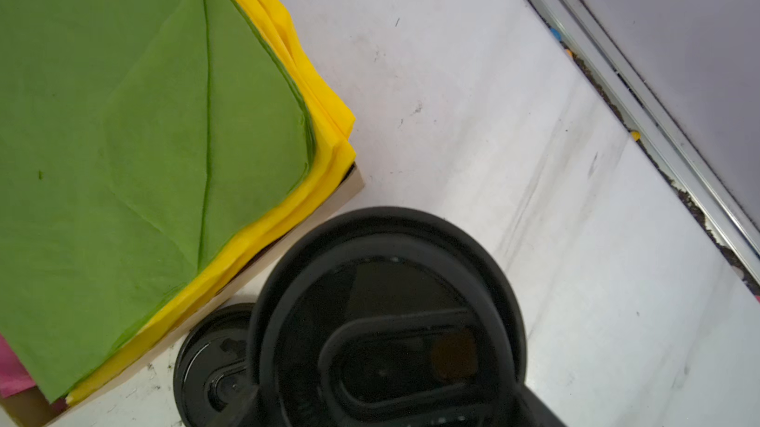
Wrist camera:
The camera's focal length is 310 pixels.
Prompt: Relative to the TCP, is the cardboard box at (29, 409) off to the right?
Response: No

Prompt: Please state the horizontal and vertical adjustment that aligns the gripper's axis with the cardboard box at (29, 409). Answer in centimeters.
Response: left 17.8, down 6.3

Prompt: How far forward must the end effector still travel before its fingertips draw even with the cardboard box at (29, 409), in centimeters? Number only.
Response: 4.3

